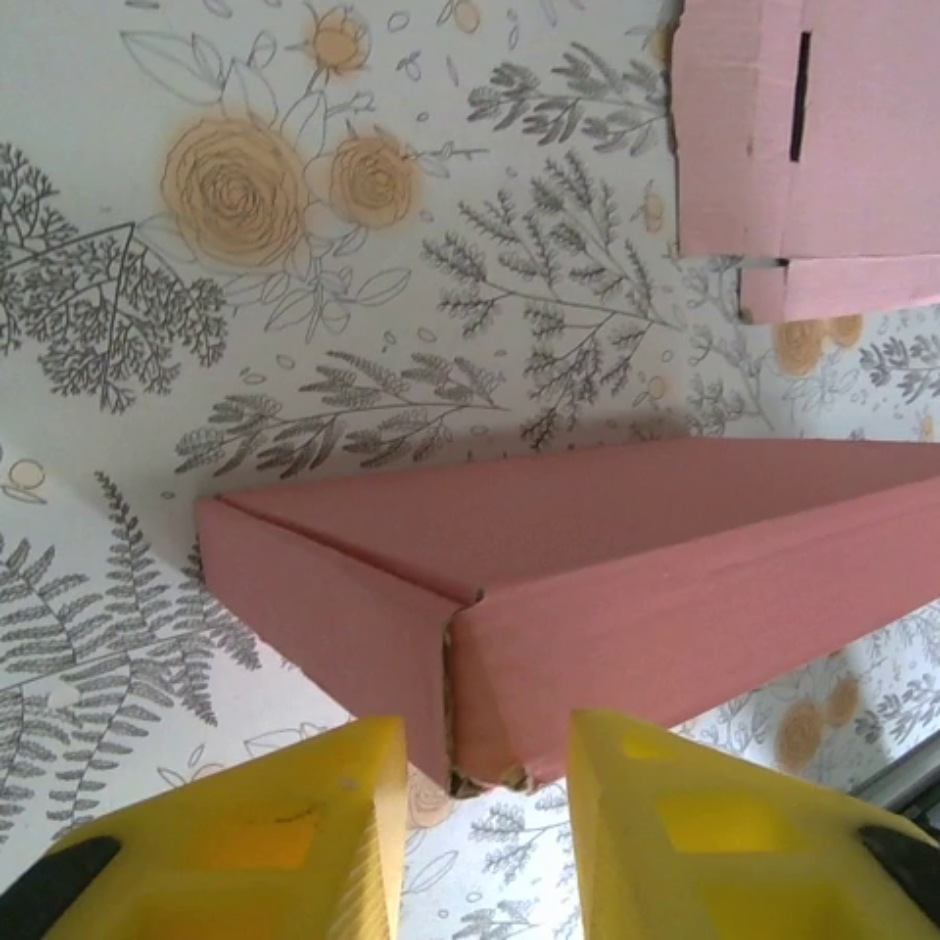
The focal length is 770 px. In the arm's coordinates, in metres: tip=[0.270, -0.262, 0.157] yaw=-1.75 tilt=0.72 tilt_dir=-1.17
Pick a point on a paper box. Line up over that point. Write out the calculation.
Paper box: at (478, 602)
Spot straight below the gripper: (410, 703)
Error right in the image ≈ 0.005 m
Error up in the image ≈ 0.015 m
Image right, in the arm's axes = (cos(yaw), sin(yaw)) = (cos(-1.75), sin(-1.75)) = (-0.178, -0.984)
Image up, in the arm's axes = (-sin(yaw), cos(yaw)) = (0.984, -0.178)
Move = error right × image right + error up × image up = 0.005 × (-0.178, -0.984) + 0.015 × (0.984, -0.178) = (0.014, -0.008) m
Target = tip + move = (0.270, -0.262) + (0.014, -0.008) = (0.284, -0.270) m
Distance to move = √(0.014² + (-0.008)²) = 0.016 m
Lined up before moving (within 0.02 m)? 0.016 < 0.02, so yes
